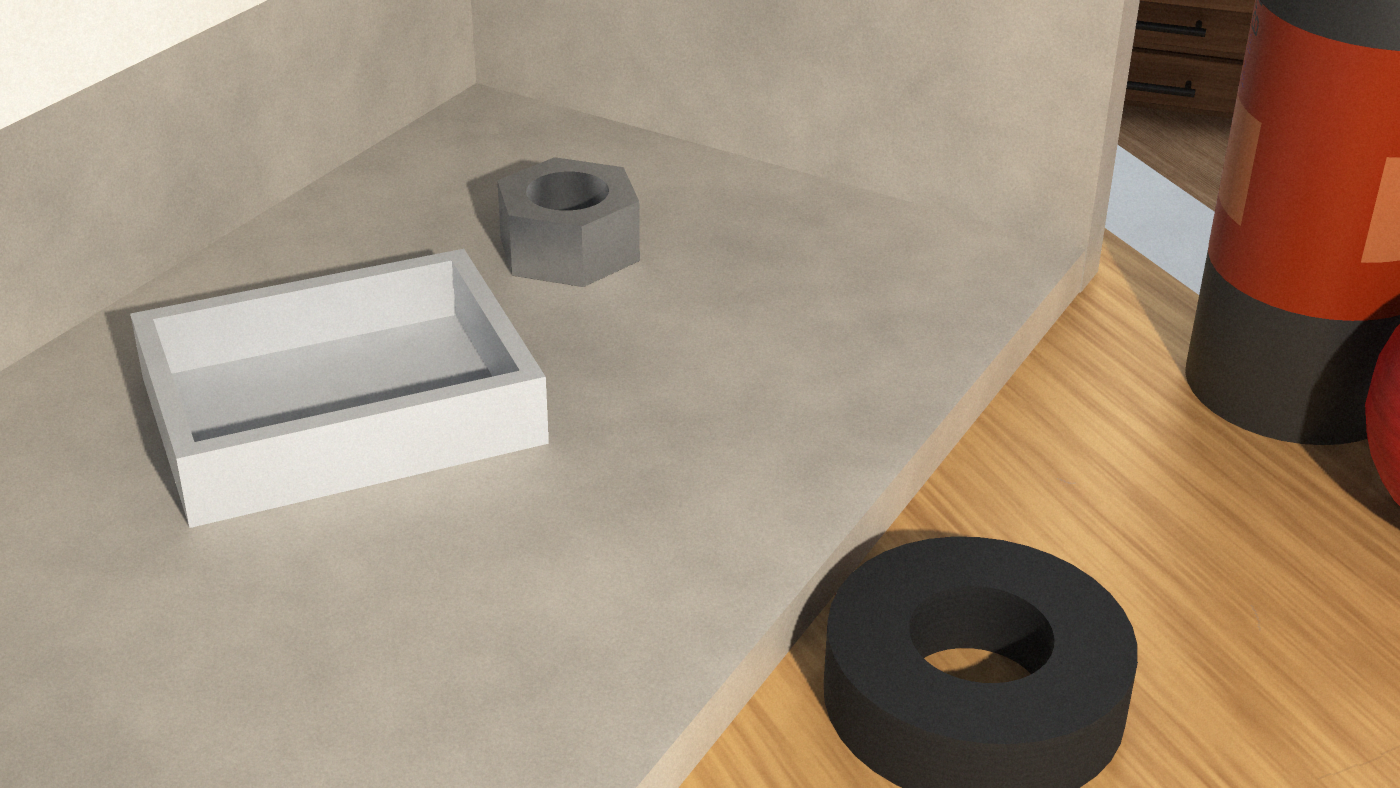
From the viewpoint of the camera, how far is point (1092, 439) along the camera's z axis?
498 mm

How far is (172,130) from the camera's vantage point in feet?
1.716

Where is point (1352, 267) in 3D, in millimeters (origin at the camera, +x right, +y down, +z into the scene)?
(167, -32, 465)

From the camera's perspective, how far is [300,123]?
0.571 m

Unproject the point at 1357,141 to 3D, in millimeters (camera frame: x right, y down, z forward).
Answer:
(161, -62, 446)

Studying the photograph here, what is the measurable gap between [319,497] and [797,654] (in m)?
0.124

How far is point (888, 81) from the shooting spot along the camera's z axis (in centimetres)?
56.0

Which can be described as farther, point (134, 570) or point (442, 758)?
point (134, 570)

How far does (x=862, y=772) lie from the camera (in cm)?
39.5

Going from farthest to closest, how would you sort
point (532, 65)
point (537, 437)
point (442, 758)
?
point (532, 65), point (537, 437), point (442, 758)

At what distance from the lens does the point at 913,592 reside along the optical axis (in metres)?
0.415

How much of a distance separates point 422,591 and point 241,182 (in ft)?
0.624

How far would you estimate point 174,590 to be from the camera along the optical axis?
0.419 metres

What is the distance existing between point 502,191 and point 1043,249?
0.538 feet

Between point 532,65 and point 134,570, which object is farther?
point 532,65

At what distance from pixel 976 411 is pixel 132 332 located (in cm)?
23.6

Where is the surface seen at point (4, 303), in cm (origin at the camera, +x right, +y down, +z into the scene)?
(-18.6, -2.4, 48.7)

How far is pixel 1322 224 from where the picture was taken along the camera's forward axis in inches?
18.15

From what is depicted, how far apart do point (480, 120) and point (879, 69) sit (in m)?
0.145

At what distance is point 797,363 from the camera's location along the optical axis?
0.500 m

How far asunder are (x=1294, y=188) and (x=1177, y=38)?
199.9 centimetres

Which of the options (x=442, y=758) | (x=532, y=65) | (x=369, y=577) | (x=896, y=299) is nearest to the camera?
(x=442, y=758)

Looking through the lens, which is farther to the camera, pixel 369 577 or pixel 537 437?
pixel 537 437
